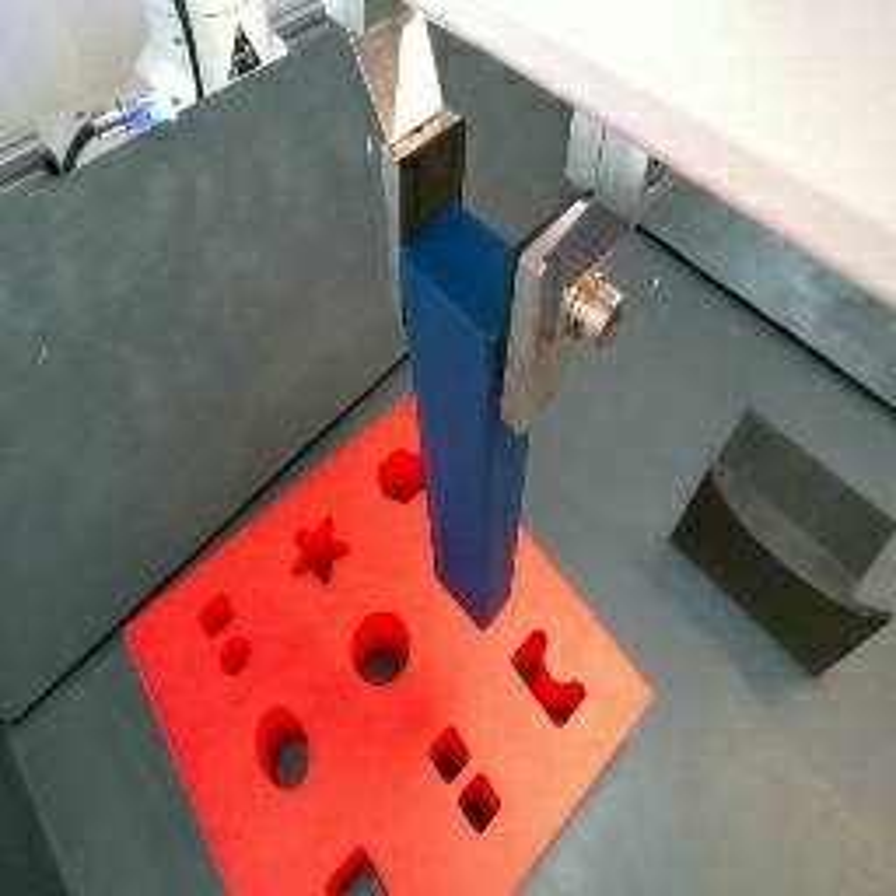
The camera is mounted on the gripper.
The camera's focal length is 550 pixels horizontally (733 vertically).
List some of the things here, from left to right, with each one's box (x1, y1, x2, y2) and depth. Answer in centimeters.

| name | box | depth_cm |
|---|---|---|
| red board with holes | [130, 402, 651, 896] | 31.0 |
| black curved block | [672, 413, 896, 676] | 42.1 |

